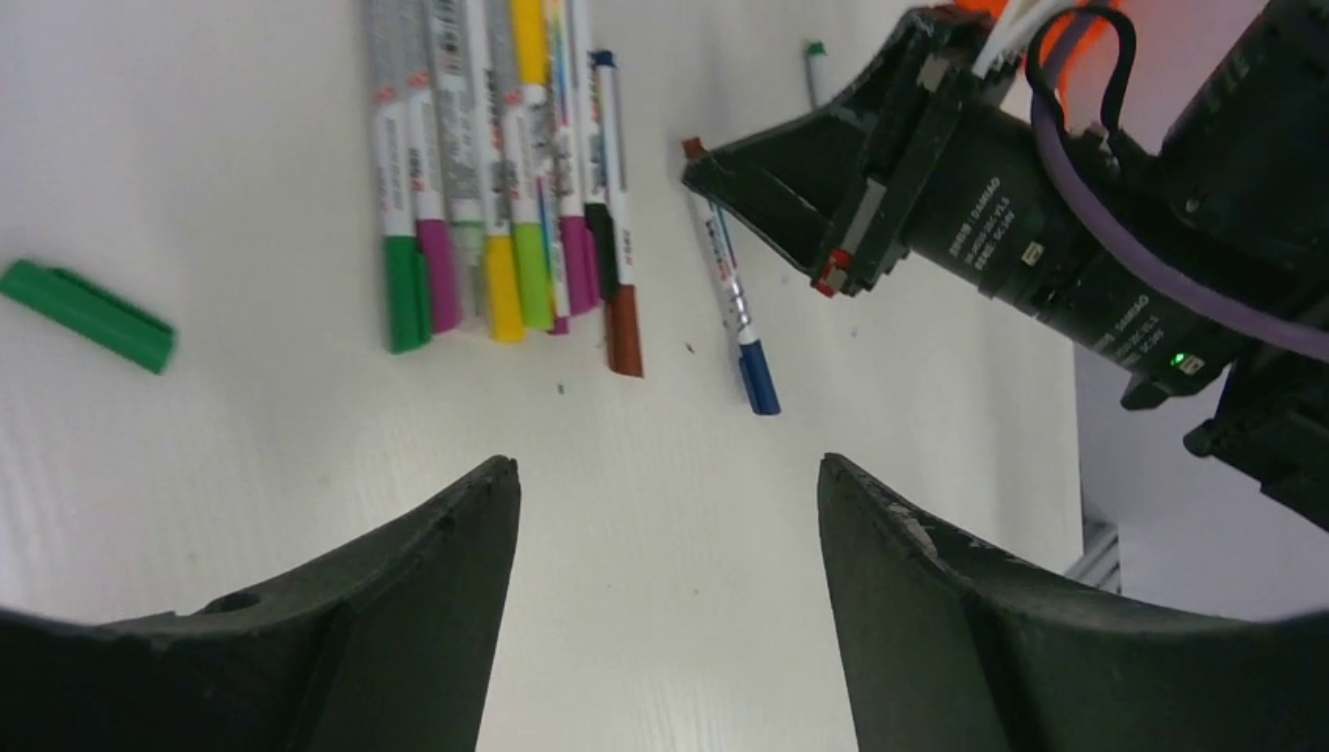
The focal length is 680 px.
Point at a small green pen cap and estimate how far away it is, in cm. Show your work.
Position in the image: (52, 290)
Opposite edges: (77, 333), (100, 287)
Size in the image = sqrt((100 - 77)^2 + (333 - 287)^2) = 51 px
Real size: about 1.4 cm
Distance from the camera = focal length * real size / size in the image = 680 * 1.4 / 51 = 18.7 cm
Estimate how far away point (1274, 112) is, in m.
0.162
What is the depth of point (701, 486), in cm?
34.3
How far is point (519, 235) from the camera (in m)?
0.266
